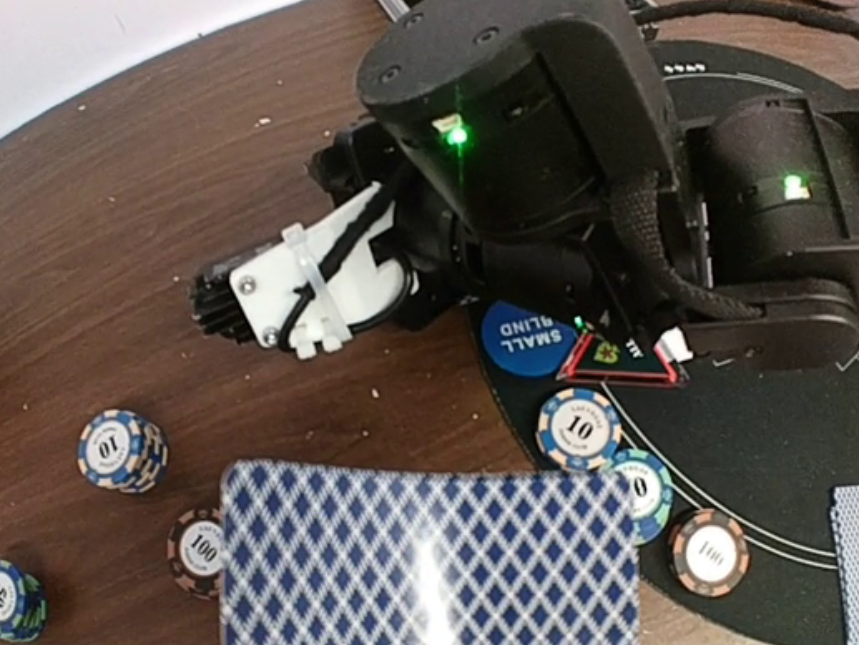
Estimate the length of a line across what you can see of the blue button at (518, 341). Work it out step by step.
Physical span ≈ 4.5 cm
Endpoints: (482, 329), (565, 357)
Span in the image = √((565 - 482)² + (357 - 329)²) = 88 px
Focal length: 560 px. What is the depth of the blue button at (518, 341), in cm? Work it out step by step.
Distance from the camera = focal length · physical span / span in the image = 560 · 4.5 / 88 = 28.6 cm
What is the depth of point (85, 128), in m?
0.380
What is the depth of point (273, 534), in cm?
6.7
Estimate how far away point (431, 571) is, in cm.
6.9
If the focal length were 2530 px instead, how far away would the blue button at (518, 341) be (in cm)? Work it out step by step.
Distance from the camera = focal length · physical span / span in the image = 2530 · 4.5 / 88 = 129.4 cm
